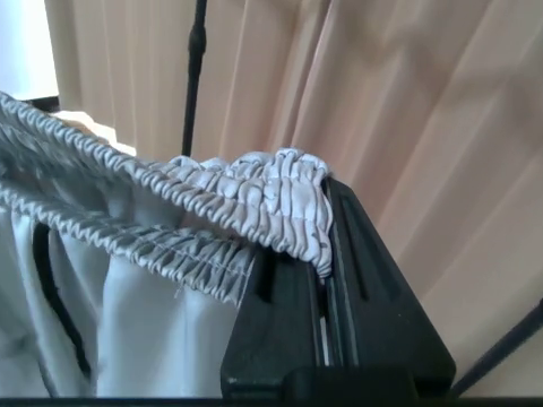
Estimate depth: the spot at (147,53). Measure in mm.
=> 1199 mm
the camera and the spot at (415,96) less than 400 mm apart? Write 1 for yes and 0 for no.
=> 0
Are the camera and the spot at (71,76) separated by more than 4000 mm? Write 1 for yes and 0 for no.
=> 0
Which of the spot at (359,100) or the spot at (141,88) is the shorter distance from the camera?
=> the spot at (359,100)
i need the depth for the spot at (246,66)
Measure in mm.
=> 960 mm
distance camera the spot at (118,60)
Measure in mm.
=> 1331 mm
